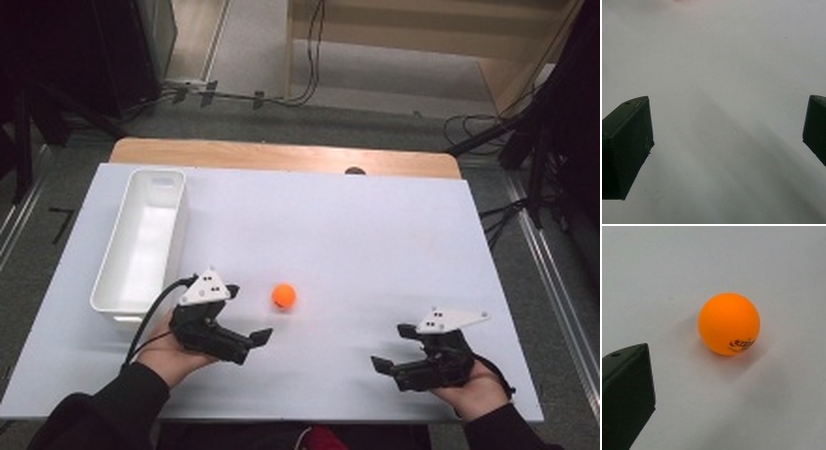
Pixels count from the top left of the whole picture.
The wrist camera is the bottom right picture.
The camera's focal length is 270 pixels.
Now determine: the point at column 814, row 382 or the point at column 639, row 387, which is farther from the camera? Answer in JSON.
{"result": "point at column 814, row 382"}
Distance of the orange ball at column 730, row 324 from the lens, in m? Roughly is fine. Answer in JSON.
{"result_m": 0.16}
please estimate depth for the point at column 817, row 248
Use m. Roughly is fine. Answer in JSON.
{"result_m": 0.28}
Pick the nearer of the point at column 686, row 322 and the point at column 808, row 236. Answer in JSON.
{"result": "point at column 686, row 322"}
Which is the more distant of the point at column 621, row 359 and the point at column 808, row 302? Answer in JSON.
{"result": "point at column 808, row 302"}
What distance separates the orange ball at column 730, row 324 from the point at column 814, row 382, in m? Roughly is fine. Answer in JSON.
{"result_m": 0.07}
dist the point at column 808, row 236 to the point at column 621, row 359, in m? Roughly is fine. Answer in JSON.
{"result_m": 0.28}
